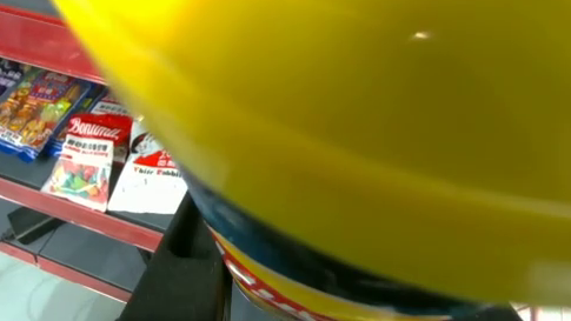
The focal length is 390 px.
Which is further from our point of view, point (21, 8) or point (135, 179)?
point (135, 179)

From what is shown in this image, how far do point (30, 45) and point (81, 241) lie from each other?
87.4 cm

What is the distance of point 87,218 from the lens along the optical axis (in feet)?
2.09

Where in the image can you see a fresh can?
(364, 98)

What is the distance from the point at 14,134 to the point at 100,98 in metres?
0.16

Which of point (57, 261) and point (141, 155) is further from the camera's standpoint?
point (57, 261)

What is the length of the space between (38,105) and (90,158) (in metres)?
0.18

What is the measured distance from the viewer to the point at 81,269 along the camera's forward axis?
978mm

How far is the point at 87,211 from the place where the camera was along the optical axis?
629 mm

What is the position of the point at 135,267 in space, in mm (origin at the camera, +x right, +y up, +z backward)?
(-384, -275, -971)

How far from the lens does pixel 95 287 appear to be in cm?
96.4

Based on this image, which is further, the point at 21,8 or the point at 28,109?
the point at 28,109

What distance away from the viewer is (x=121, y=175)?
0.63 m

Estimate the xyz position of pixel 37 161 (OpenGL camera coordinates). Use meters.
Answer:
(-0.444, -0.002, -0.665)

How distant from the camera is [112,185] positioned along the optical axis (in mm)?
636

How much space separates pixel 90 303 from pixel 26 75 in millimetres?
634

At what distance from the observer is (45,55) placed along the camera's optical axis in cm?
27.4

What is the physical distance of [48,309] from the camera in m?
1.03
